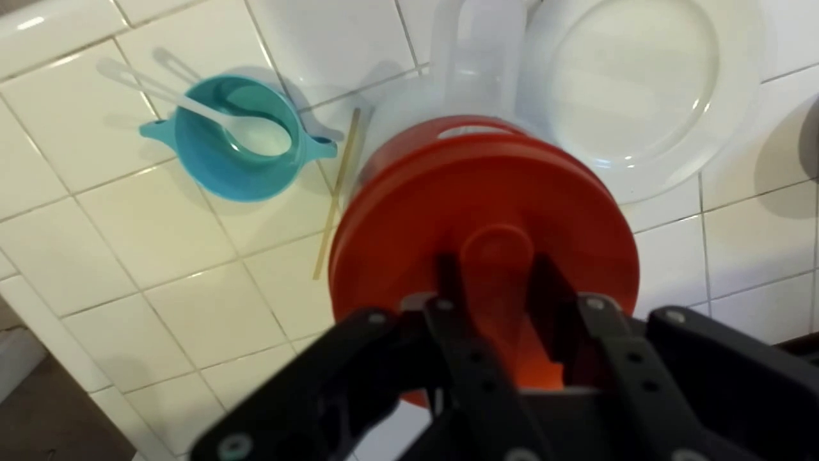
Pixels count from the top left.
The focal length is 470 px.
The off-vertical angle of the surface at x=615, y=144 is 88°.
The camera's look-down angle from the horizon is 64°.
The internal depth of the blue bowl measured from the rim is 2.2 inches.
